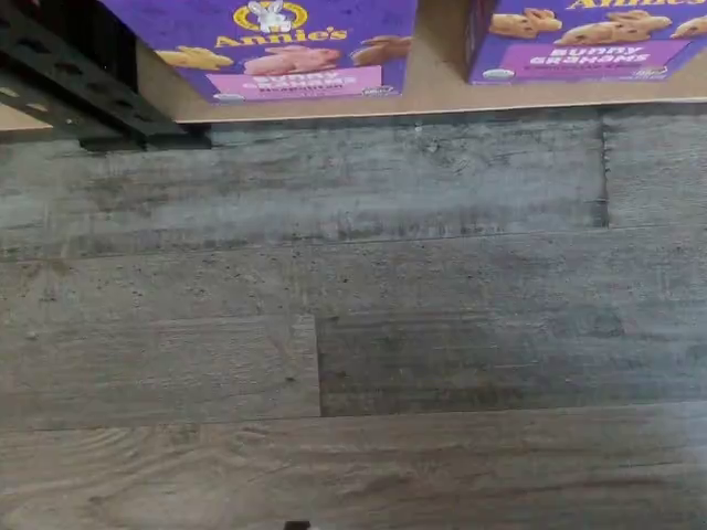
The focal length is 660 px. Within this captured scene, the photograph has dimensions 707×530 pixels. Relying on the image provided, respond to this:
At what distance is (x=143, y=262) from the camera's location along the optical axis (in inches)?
21.89

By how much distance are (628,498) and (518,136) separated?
0.989ft

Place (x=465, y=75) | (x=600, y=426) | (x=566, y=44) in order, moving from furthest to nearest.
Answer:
(x=600, y=426) > (x=465, y=75) > (x=566, y=44)

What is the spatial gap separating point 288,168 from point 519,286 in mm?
213

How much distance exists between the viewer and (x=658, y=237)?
53.6cm

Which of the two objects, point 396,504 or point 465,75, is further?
point 396,504

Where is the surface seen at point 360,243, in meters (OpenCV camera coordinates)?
(-0.002, -0.028, 0.547)

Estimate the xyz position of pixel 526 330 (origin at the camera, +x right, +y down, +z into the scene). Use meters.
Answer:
(0.132, 0.043, 0.539)

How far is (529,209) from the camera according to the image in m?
0.541

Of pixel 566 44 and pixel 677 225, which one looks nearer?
pixel 566 44

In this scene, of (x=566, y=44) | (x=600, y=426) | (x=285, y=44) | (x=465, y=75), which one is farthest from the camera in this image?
(x=600, y=426)

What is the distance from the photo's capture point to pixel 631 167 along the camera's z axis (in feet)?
1.766

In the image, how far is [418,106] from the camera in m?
0.480

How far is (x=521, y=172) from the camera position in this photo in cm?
54.2

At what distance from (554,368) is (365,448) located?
16.6 cm

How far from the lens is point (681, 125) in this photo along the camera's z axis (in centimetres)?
53.7

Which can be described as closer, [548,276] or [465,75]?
[465,75]

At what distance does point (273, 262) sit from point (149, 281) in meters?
0.104

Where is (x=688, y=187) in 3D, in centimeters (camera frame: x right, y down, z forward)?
(26.0, -7.2, 53.6)

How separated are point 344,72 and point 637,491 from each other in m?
0.393

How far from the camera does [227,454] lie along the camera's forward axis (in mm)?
549

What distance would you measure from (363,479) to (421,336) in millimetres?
125

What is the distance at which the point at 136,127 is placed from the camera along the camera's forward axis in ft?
1.625
